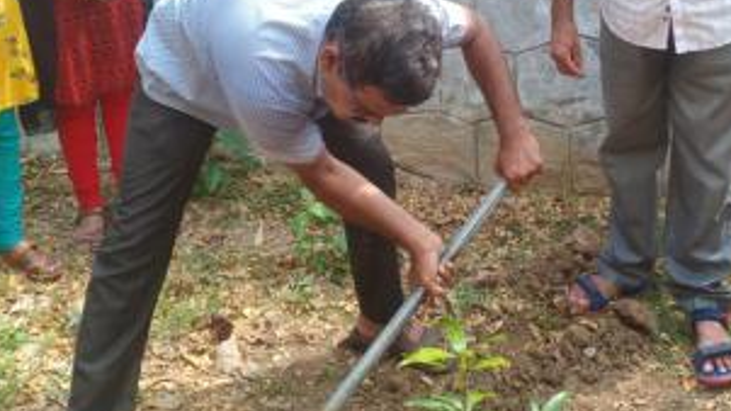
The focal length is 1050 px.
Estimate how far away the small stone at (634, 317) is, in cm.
298.0
